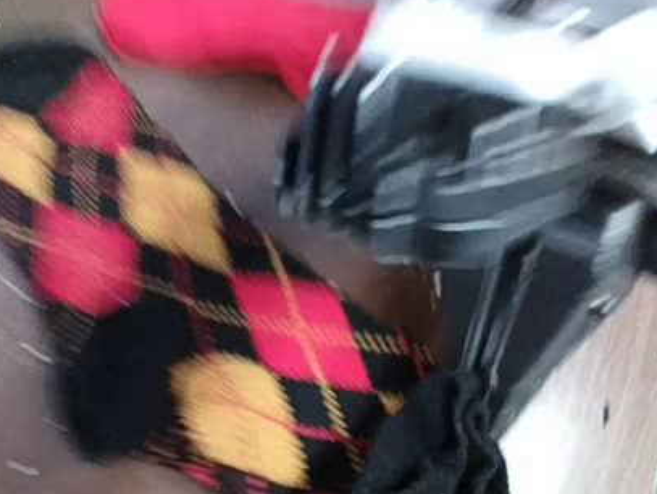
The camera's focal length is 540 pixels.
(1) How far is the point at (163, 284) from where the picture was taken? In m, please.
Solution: 0.179 m.
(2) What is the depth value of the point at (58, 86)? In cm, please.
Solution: 21.8 cm.
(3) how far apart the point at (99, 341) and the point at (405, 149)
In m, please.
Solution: 0.139 m.
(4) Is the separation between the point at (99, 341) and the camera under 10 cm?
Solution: No.
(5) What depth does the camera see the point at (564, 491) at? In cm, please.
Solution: 16.6 cm.
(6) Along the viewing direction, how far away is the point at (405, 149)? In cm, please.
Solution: 6.6 cm.
